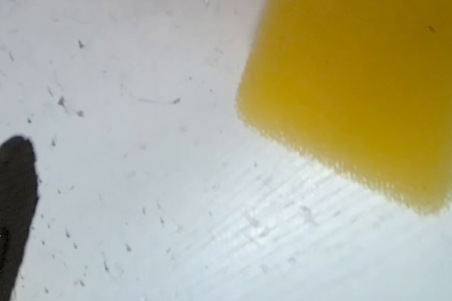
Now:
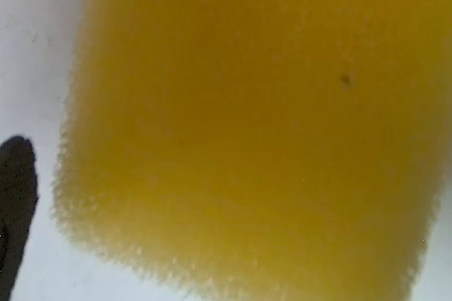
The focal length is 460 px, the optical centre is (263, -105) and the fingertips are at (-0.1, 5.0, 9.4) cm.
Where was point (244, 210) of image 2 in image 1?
[359, 112]
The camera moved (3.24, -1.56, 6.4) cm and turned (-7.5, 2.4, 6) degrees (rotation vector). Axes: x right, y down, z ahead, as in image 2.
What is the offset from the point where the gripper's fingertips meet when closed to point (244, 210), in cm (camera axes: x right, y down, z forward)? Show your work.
Match in image 1: (359, 112)
Lens distortion: small
Corrected for the turn = (359, 112) rotated by (7.5, -2.4, -6) degrees = (353, 32)
Parallax in y = 32 - 210 = -178 px
Pixels from centre = 32 - (-105) = 137 px
Depth = (focal length * move down - pixels from centre * move ahead) / parallax = (460 * (-1.56) - 137 * 6.4) / (-178) = (-717.6 - 876.8) / (-178) = -1594.4 / (-178) = 9.0 cm
Right of the camera: about -0.4 cm
Down from the camera: about 5.8 cm
Offset = (right, down, depth) - fingertips = (-0.4, 5.8, 9.0) - (-0.1, 5.0, 9.4) = (-0.3, 0.8, -0.4) cm
Would closing now pinch that exact spot? yes
